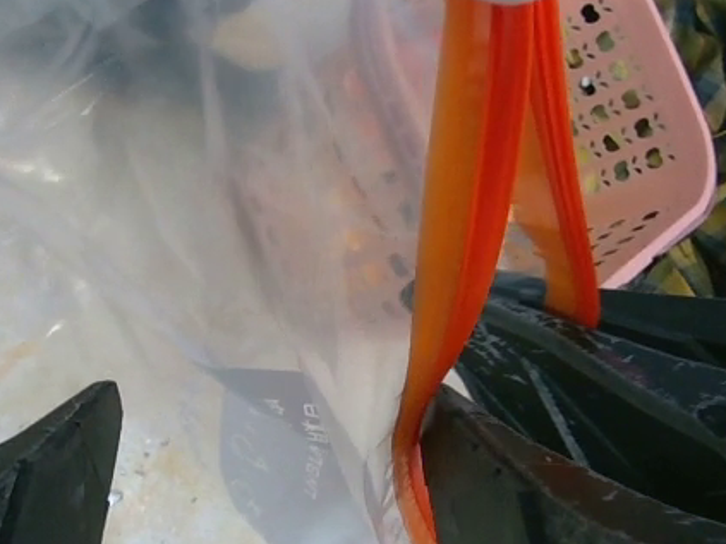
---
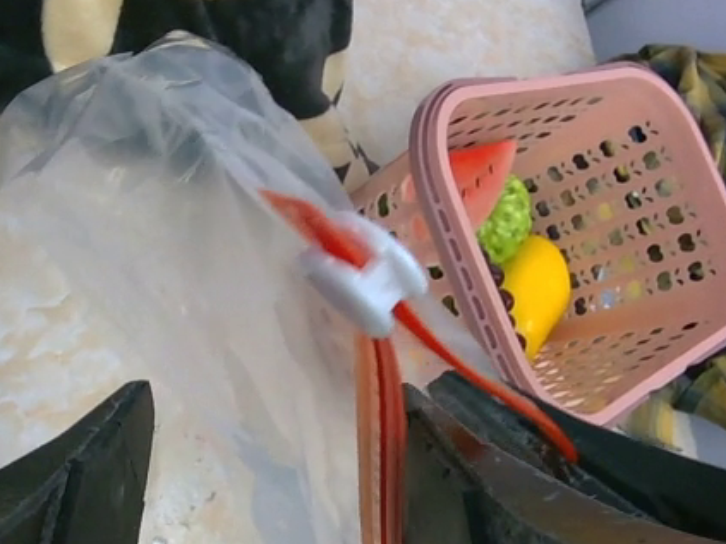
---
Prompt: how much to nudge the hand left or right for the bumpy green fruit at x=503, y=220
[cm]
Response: 17.3 right

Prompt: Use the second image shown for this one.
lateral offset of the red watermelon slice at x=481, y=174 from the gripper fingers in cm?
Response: 14.3 right

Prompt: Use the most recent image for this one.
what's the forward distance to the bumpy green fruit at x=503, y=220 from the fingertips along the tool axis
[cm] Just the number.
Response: 29.6

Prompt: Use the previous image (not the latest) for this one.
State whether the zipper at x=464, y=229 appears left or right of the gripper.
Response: right

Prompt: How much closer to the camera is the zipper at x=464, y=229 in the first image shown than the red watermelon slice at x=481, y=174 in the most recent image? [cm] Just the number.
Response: 34.6

